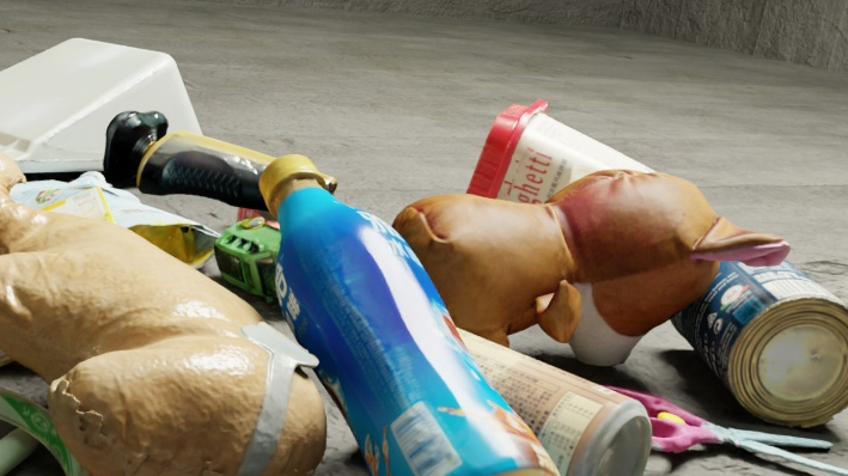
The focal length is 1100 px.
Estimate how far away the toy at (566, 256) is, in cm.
61.3
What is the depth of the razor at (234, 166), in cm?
78.2
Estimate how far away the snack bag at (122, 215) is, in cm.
77.1
